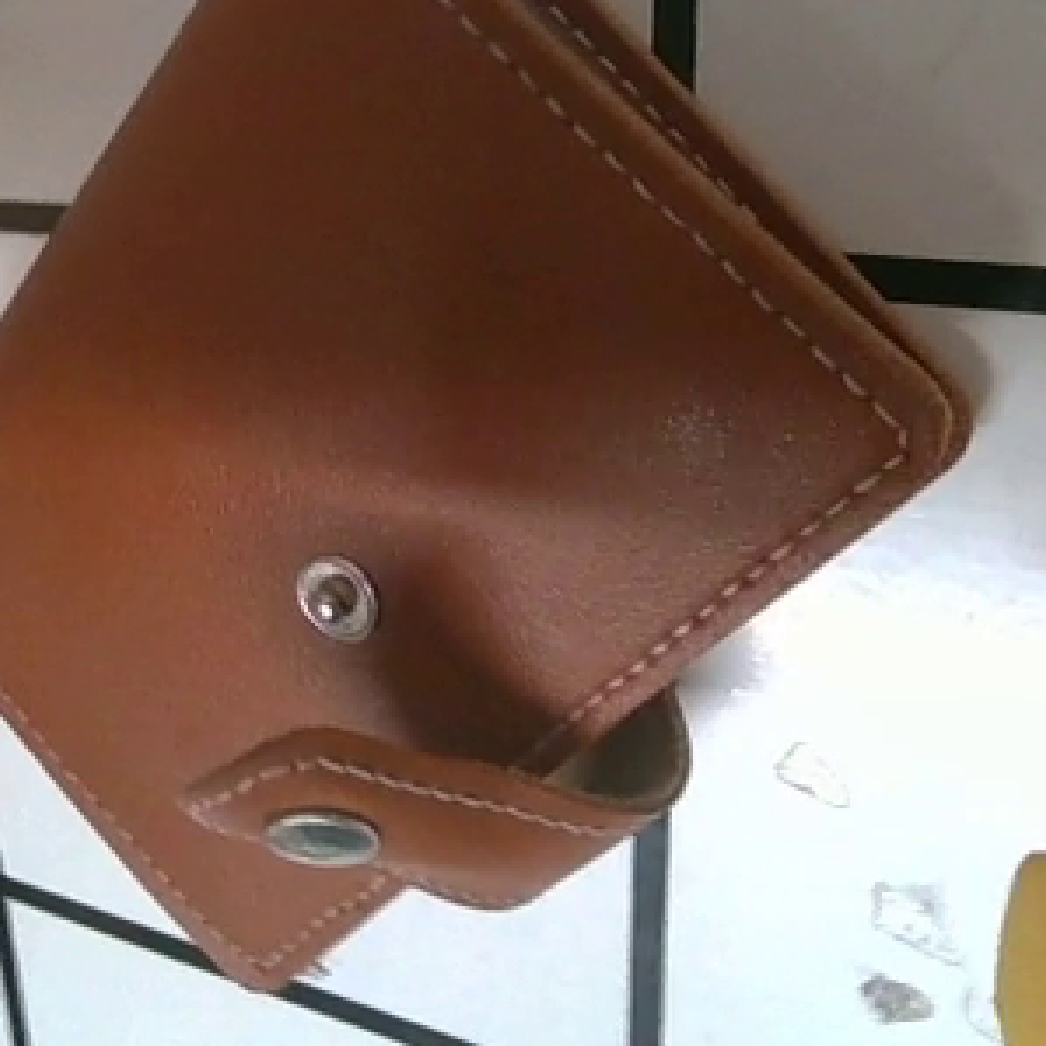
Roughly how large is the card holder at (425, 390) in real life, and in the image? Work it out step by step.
Actual span ≈ 8.1 cm
Edge pixels: (106, 150), (685, 778)
Apparent span = √((685 - 106)² + (778 - 150)²) = 854 px
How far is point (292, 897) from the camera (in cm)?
15.1
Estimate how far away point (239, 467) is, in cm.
13.0
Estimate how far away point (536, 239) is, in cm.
10.8
